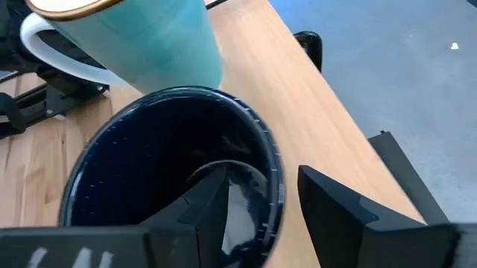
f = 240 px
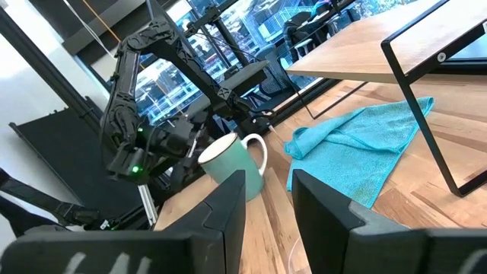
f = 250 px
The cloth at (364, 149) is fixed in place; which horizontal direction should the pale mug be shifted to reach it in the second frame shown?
right
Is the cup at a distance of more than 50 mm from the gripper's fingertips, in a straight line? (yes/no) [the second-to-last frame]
yes
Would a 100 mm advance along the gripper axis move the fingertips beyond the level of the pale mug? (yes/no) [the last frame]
no
